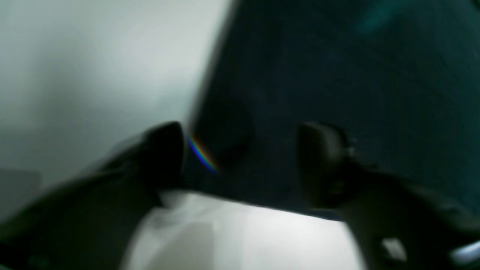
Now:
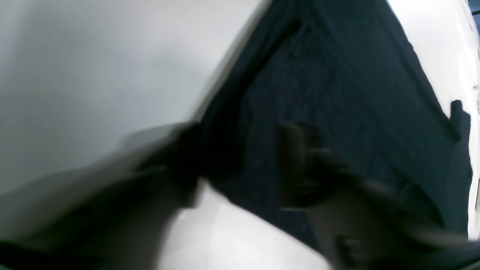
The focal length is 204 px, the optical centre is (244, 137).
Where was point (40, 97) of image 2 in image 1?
out of view
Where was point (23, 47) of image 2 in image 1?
out of view
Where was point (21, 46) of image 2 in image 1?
out of view
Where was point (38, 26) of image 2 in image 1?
out of view
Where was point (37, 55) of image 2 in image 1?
out of view
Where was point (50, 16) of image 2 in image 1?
out of view
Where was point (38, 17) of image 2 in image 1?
out of view
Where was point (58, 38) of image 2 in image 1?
out of view
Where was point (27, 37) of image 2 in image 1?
out of view
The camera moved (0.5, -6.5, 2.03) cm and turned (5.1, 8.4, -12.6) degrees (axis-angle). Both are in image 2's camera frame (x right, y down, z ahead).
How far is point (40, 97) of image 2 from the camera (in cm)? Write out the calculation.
In image 1: out of view, so can't triangulate
Estimated depth ≈ 7.7 cm
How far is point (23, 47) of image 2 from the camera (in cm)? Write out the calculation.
In image 1: out of view, so can't triangulate
Estimated depth ≈ 7.5 cm
